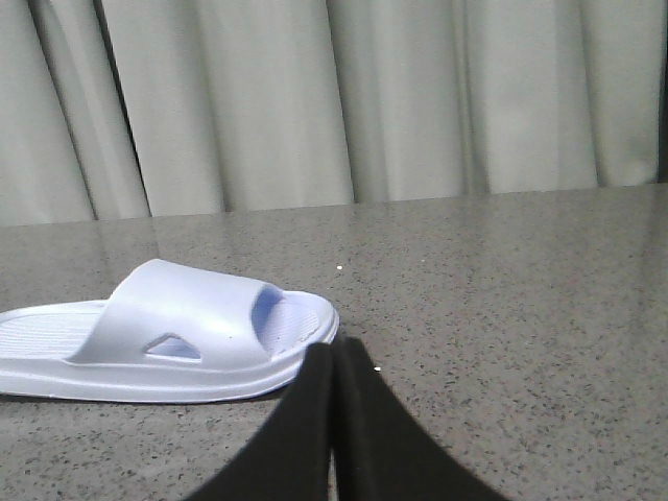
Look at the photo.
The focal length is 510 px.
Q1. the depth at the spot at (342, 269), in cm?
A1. approximately 44.2 centimetres

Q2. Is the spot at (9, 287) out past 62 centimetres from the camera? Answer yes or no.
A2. no

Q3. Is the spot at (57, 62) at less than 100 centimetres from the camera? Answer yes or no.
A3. yes

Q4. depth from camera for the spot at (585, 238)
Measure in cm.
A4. approximately 46.0 centimetres

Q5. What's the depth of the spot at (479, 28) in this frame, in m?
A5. approximately 0.586 metres

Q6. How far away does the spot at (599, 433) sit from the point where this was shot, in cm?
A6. approximately 23.5 centimetres

